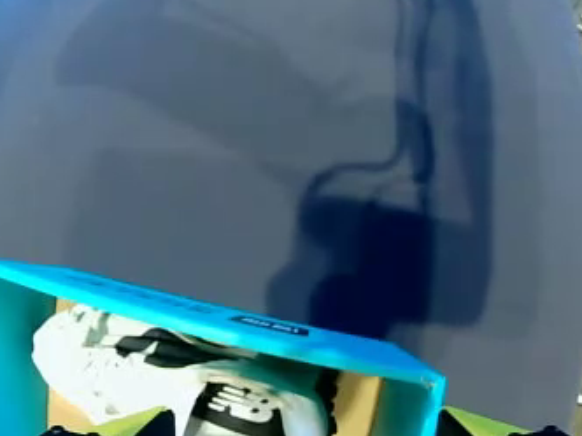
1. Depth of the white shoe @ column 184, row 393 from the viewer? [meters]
0.221 meters from the camera.
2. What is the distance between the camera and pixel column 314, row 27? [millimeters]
Approximately 402 millimeters.
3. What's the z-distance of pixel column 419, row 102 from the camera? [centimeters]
Looks like 37.0 centimeters.
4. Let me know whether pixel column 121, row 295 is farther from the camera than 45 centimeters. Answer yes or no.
no
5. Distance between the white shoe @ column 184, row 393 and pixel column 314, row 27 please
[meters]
Somewhere around 0.403 meters.
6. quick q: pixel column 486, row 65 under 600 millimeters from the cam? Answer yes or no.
yes
